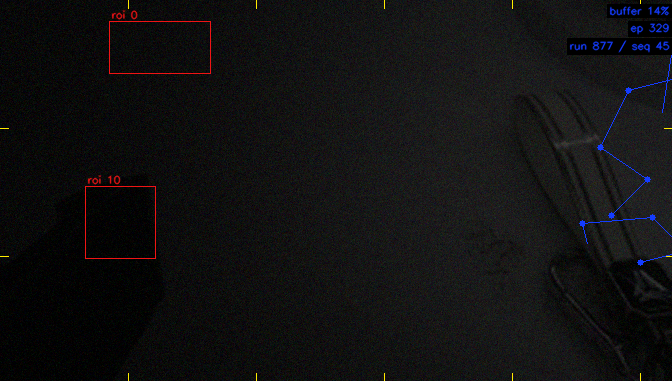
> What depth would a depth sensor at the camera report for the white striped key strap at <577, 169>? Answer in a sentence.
The white striped key strap at <577, 169> is at a depth of 6.4 inches.
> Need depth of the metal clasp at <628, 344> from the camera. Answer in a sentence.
Seen from the camera, the metal clasp at <628, 344> lies at a depth of 5.5 inches.
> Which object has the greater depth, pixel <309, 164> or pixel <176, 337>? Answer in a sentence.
Between pixel <309, 164> and pixel <176, 337>, the greater distance from the camera belongs to pixel <309, 164>.
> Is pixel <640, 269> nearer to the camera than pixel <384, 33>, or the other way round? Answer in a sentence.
Measured from the camera, the closer of pixel <384, 33> and pixel <640, 269> is pixel <640, 269>.
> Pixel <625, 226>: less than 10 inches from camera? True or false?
true
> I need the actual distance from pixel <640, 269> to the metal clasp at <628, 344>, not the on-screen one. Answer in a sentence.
The distance from pixel <640, 269> to the metal clasp at <628, 344> is 0.8 inches.
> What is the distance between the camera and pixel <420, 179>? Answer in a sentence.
The depth of pixel <420, 179> is 7.4 inches.
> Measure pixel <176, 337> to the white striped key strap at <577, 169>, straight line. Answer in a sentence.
Pixel <176, 337> and the white striped key strap at <577, 169> are 5.0 inches apart.
